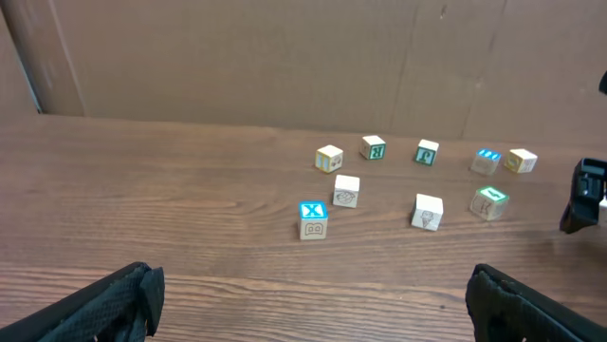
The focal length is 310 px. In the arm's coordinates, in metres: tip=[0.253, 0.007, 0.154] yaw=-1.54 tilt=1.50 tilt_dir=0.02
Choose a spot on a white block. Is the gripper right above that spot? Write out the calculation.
White block: pixel (346, 183)
Going straight down, the gripper lands: below the image
Error right in the image ~ 0.063 m
Error up in the image ~ 0.271 m
Image right, in the arm's axes = (cos(yaw), sin(yaw)) = (cos(-1.54), sin(-1.54)) = (0.031, -1.000)
Image up, in the arm's axes = (-sin(yaw), cos(yaw)) = (1.000, 0.031)
Move = error right * image right + error up * image up = 0.063 * (0.031, -1.000) + 0.271 * (1.000, 0.031) = (0.273, -0.055) m
Goal = tip + move = (0.253, 0.007) + (0.273, -0.055) = (0.526, -0.048) m
Length of the move = sqrt(0.273**2 + (-0.055)**2) = 0.278 m
Lined up (within 0.02 m)? 0.278 >= 0.02, so no
